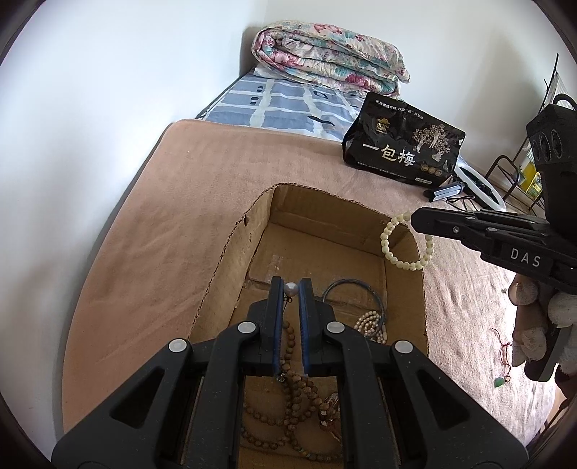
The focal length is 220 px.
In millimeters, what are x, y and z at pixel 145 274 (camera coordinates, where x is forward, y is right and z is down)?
(195, -150, 49)

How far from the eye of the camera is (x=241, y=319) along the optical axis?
0.188m

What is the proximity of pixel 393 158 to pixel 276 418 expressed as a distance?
0.417m

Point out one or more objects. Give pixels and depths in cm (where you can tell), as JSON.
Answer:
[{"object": "open cardboard box", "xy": [230, 252], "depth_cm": 17.3}, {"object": "small pearl pendant", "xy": [290, 288]}, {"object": "cream bead bracelet", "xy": [393, 244]}, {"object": "bed", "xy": [151, 216], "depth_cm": 24.2}]

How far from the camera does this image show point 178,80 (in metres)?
0.338

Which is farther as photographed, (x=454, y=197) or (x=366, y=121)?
(x=454, y=197)

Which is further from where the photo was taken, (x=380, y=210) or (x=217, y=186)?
(x=380, y=210)

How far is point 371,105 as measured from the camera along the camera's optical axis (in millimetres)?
311

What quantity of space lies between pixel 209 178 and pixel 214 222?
8.5 cm

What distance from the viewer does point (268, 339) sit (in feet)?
0.244

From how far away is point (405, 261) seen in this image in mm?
216

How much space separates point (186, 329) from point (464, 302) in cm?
36.3

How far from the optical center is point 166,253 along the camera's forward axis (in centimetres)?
21.6

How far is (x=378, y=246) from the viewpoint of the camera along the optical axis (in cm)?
25.4

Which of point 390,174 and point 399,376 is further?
point 390,174

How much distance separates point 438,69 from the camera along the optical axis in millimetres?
1012

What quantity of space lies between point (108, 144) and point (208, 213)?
0.175 metres

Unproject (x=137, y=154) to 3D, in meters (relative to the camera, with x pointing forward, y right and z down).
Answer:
(0.281, -0.242, -0.116)
